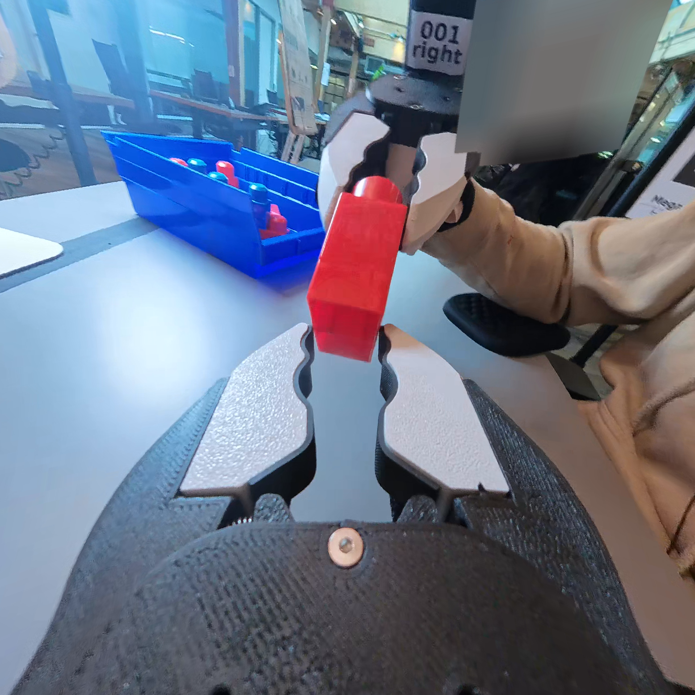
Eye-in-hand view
1. Could you estimate how far the surface at x=416, y=184 is from the camera in mm?
Roughly 152mm from the viewpoint.
2. depth of the surface at x=124, y=125
Answer in mm.
Maybe 3060mm.
3. Which is farther out, the surface at x=165, y=150 or the surface at x=154, y=274?
Probably the surface at x=165, y=150.
